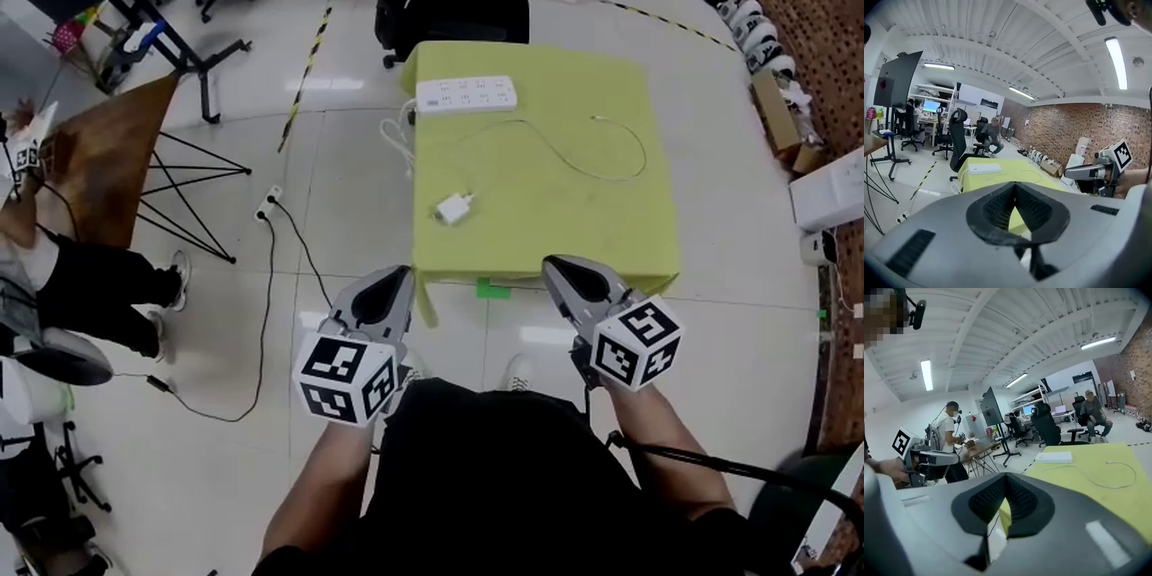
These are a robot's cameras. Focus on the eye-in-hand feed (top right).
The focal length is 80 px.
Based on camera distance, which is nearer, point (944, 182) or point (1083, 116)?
point (944, 182)

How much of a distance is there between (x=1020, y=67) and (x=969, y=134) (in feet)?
12.743

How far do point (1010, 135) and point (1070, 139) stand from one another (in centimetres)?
389.4

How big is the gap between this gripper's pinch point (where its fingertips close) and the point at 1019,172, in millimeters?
590

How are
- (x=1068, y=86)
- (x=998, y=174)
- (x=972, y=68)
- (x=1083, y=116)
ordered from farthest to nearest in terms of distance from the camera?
(x=972, y=68) → (x=1068, y=86) → (x=1083, y=116) → (x=998, y=174)

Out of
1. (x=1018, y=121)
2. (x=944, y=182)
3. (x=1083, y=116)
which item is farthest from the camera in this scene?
(x=1018, y=121)

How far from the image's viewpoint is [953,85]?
3.655 metres

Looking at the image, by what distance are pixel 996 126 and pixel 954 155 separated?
5.212 feet

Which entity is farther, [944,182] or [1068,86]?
[1068,86]

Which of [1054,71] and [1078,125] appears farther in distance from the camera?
[1078,125]

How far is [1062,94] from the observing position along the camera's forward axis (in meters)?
2.550

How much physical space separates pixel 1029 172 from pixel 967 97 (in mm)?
7497

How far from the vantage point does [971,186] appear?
39.9cm

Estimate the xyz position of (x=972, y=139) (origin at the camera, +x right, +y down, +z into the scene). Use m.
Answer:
(-1.166, -0.154, 2.714)

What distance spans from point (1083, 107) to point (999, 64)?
2.929m

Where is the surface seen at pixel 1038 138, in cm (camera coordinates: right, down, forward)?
(134.1, -23.2, 356.2)

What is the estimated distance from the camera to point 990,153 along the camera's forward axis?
9.293 feet

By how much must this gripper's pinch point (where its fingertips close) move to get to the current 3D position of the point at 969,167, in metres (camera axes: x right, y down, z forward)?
(-0.257, 0.099, 0.400)

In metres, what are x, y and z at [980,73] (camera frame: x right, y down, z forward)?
(-1.157, -2.815, 2.729)

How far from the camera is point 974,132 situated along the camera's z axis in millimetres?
2663

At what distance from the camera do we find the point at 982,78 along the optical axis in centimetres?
286.1

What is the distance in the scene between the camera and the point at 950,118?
78.0 cm

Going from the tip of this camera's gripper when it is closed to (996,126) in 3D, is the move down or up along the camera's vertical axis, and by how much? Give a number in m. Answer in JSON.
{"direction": "up", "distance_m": 0.539}

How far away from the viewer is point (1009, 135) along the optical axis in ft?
18.837

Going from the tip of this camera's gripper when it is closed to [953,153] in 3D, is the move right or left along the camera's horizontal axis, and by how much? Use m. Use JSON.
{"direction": "left", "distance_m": 0.715}

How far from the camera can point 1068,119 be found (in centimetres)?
234.6

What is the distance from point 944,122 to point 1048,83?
3.743 metres
